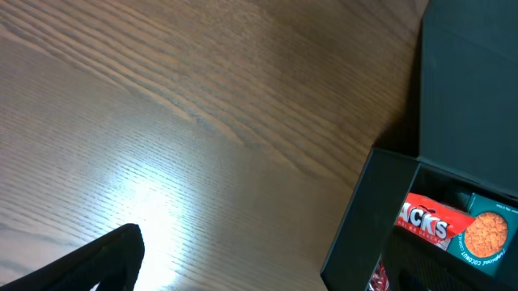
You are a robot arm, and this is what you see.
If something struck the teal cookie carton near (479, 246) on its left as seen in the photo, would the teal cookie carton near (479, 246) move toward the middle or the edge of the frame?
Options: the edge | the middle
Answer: the edge
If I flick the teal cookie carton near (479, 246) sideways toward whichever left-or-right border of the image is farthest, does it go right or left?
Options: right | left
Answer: left
